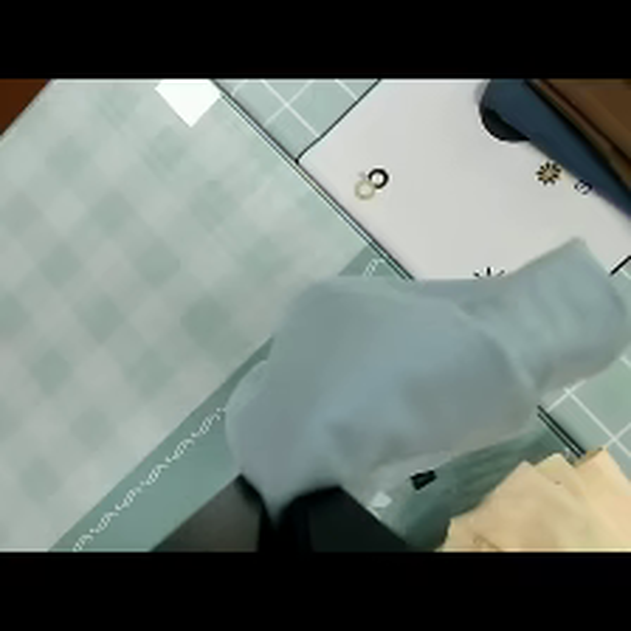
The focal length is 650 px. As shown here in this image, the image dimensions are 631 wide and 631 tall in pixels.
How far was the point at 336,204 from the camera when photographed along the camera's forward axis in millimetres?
606

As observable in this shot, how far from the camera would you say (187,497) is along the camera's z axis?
0.611 meters

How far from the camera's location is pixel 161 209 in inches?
25.80

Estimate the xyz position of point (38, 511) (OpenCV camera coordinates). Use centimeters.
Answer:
(-23.5, 16.0, 64.6)

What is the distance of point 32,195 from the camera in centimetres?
69.1

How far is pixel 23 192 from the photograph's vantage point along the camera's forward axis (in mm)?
694

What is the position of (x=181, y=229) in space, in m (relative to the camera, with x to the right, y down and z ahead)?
(-0.092, -0.122, 0.647)

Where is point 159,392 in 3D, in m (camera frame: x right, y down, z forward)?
(-0.112, 0.041, 0.631)

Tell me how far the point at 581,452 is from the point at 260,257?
0.331 meters

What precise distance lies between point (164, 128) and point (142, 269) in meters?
0.148

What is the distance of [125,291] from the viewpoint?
2.141 feet

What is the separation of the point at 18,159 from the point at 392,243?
1.363ft

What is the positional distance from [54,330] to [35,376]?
5.1 centimetres

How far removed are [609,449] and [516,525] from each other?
0.120 metres

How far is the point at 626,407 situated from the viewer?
20.98 inches

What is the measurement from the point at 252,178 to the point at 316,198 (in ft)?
0.229

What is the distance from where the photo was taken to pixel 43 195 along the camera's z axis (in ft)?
2.257

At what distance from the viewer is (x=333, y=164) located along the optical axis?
609mm
